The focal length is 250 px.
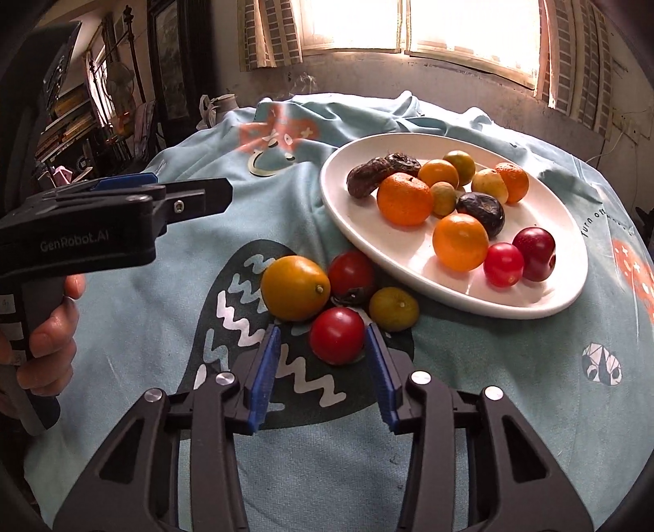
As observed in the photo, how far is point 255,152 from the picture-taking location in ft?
0.99

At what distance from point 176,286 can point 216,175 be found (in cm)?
14.6

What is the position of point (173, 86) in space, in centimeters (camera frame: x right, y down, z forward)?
(-96.0, -115.3, 108.2)

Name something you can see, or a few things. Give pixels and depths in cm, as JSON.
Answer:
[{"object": "greenish citrus", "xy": [393, 309], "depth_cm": 12.6}, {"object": "white oval plate", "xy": [409, 250], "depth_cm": 17.1}, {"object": "red tomato", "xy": [352, 274], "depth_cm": 14.2}, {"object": "orange citrus", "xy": [295, 287], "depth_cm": 13.0}]

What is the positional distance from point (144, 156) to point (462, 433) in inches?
81.69

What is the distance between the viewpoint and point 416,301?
13.0 centimetres

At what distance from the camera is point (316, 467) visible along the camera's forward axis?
0.09 m

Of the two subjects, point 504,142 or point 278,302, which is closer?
point 278,302

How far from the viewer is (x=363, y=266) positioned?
0.14m

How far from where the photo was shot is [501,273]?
0.13m

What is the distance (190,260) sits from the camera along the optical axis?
0.630 ft

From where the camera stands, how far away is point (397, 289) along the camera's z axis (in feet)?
0.43

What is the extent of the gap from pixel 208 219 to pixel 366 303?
166mm

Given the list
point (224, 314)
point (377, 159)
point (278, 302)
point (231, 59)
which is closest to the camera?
point (278, 302)

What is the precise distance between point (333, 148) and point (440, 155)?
5.13 inches

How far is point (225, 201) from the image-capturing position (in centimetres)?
11.9

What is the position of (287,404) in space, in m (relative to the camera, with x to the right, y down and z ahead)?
(-0.019, 0.071, 0.117)

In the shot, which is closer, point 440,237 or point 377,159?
point 440,237
